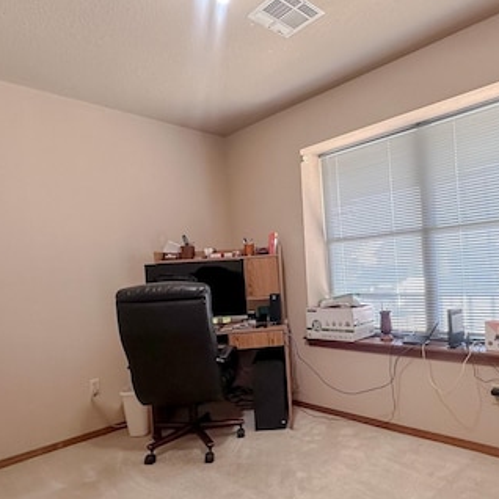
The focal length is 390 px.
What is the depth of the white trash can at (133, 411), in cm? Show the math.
Edges: (131, 390), (139, 437)
Actual span ~ 36.2 cm
Apparent span = sqrt((139 - 131)**2 + (437 - 390)**2) = 48 px
Depth = focal length * actual span / apparent span = 390 * 36.2 / 48 = 294.1 cm
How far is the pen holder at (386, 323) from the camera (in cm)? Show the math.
Edges: (385, 309), (386, 341)
Actual span ~ 23.8 cm
Apparent span = sqrt((386 - 385)**2 + (341 - 309)**2) = 32 px
Depth = focal length * actual span / apparent span = 390 * 23.8 / 32 = 290.1 cm
